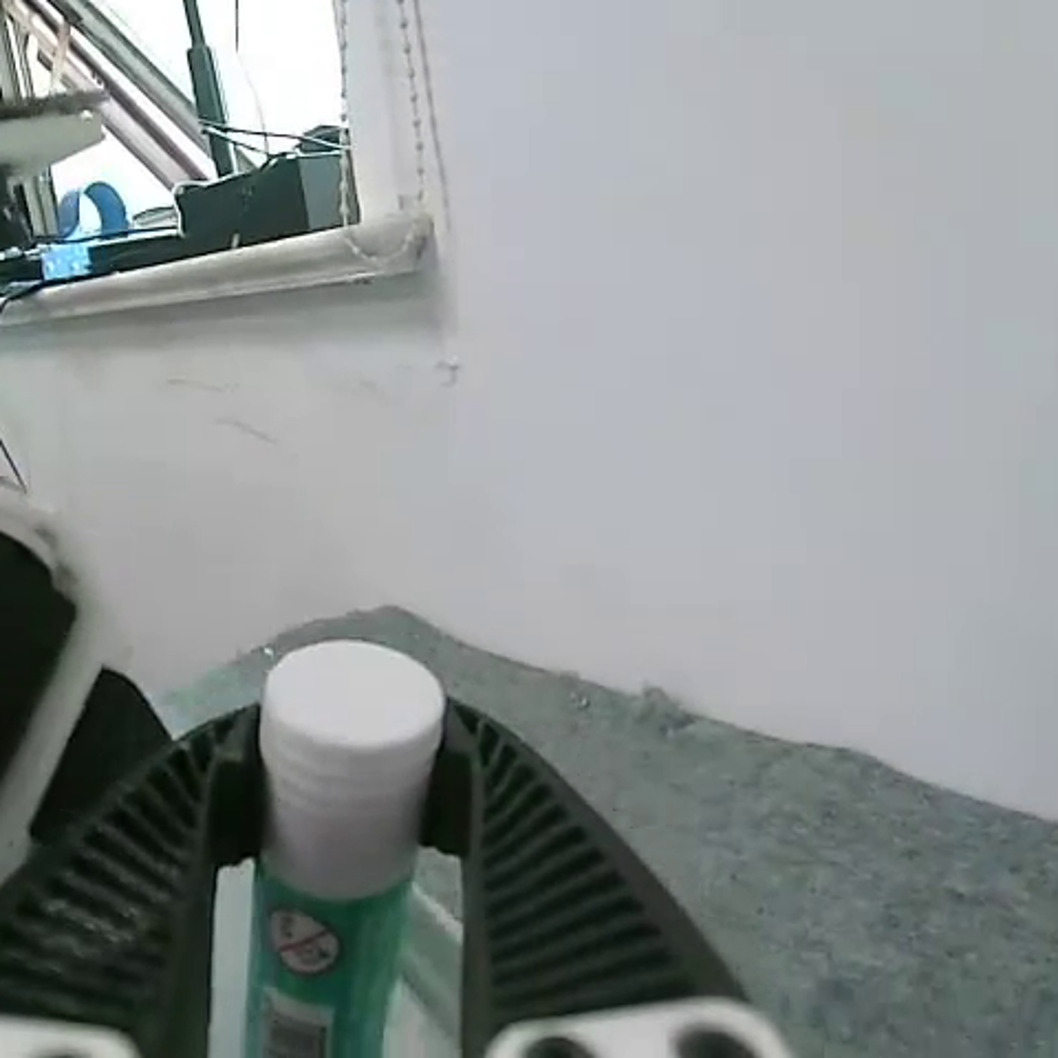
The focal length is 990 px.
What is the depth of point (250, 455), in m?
0.768
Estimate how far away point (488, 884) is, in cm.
9.4
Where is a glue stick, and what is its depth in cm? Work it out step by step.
Location: (351, 710)
Edge pixels: (263, 847), (415, 855)
Apparent size = √((415 − 263)² + (855 − 847)²) = 152 px
Real size ≈ 1.8 cm
Distance = focal length × real size ÷ apparent size = 990 × 1.8 ÷ 152 = 11.7 cm
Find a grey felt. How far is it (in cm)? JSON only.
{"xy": [900, 915], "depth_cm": 33.1}
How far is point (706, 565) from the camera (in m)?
0.473
